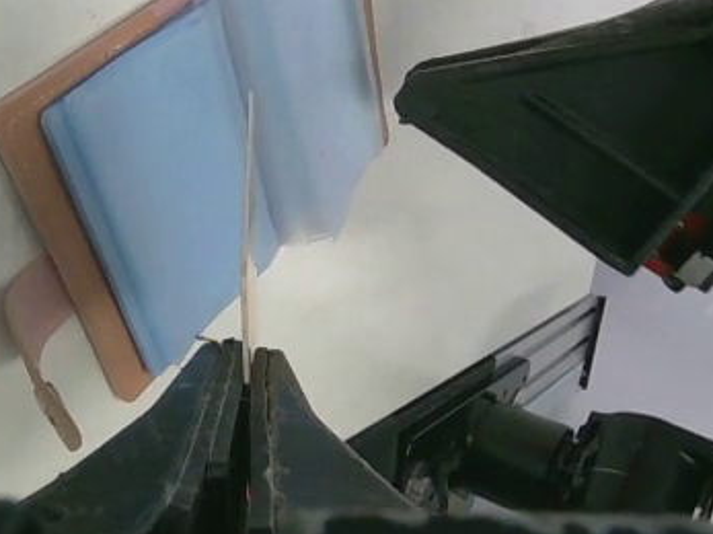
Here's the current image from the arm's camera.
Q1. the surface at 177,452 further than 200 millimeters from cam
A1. No

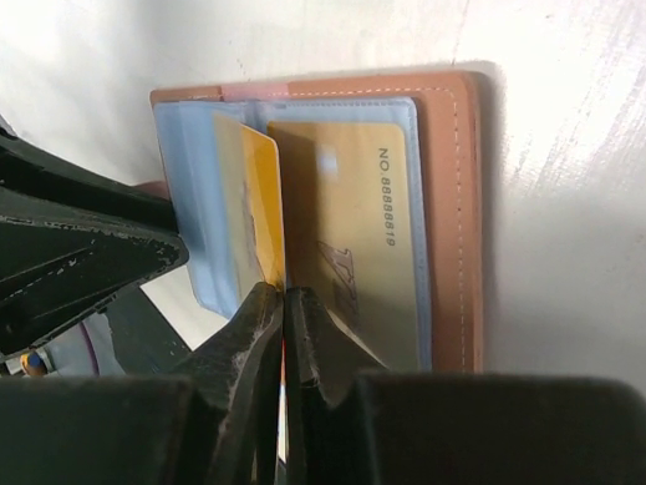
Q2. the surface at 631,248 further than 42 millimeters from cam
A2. Yes

